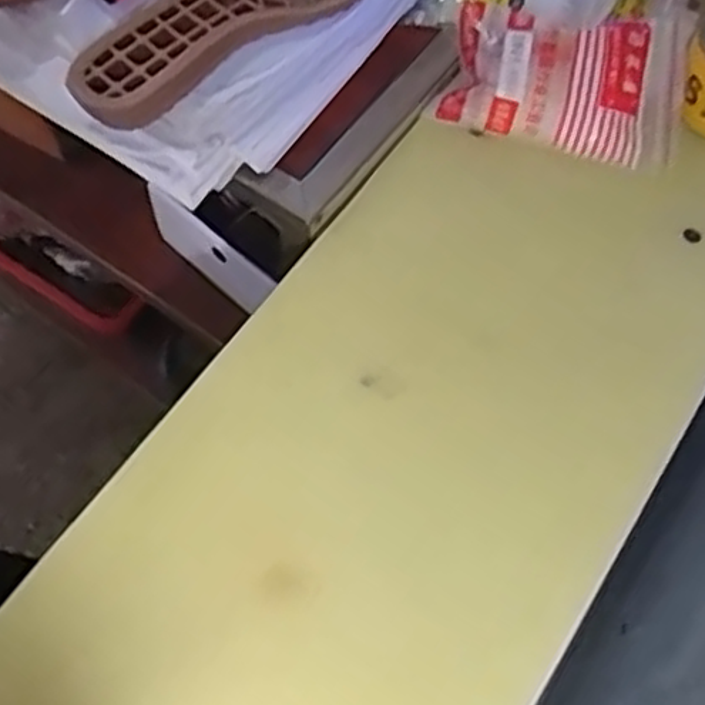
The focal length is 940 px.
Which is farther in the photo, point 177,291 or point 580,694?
point 177,291

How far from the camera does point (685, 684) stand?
582 mm

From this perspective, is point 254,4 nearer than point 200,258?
Yes

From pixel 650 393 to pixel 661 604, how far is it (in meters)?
0.13

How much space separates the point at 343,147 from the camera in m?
0.66

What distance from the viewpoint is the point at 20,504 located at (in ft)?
4.20

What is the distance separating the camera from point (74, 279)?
1.19 meters

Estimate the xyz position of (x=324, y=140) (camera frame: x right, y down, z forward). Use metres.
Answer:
(-0.020, -0.153, 0.664)

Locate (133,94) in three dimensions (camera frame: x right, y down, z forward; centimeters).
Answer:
(-14.7, -17.3, 61.0)

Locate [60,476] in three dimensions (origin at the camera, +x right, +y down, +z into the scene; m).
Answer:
(-0.400, 0.169, 1.286)

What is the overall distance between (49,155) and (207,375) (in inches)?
20.89

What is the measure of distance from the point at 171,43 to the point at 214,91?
1.72 inches

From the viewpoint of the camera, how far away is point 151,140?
0.63 m

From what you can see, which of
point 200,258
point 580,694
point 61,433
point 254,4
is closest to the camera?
point 580,694

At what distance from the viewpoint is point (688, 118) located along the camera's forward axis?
69.8 centimetres

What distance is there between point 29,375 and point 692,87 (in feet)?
3.13

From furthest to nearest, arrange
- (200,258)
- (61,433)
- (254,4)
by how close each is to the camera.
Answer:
(61,433) > (200,258) > (254,4)

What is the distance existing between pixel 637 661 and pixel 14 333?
3.193ft

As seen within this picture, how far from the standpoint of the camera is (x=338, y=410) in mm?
589

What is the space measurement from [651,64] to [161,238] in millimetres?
516

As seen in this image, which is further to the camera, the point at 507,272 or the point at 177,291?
the point at 177,291

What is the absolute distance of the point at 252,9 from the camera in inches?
25.19

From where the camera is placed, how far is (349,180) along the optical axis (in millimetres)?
651
